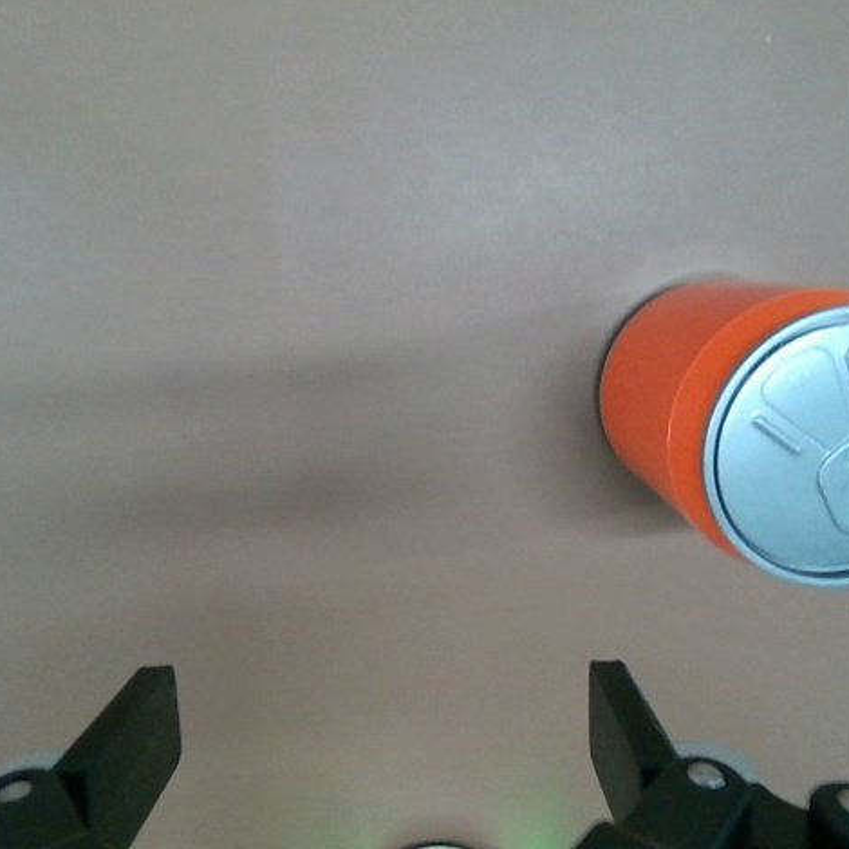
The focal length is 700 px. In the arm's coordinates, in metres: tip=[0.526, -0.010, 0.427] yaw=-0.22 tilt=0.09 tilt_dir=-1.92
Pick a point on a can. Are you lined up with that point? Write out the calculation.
Can: at (810, 423)
Going straight down, the gripper lands at: (418, 385)
Offset right in the picture ~ 0.222 m
Offset up in the picture ~ 0.008 m (measured in the arm's xy plane; from this camera angle, the point appears below the landing spot)
Picture right, in the arm's axes = (cos(yaw), sin(yaw)) = (cos(-0.22), sin(-0.22)) = (0.976, -0.218)
Picture up, in the arm's axes = (-sin(yaw), cos(yaw)) = (0.218, 0.976)
Move = offset right * picture right + offset up * picture up = 0.222 * (0.976, -0.218) + 0.008 * (0.218, 0.976) = (0.218, -0.041) m
New position = tip + move = (0.526, -0.010) + (0.218, -0.041) = (0.744, -0.051) m
Length of the move = sqrt(0.218**2 + (-0.041)**2) = 0.222 m
Lined up (within 0.02 m)? 0.222 >= 0.02, so no
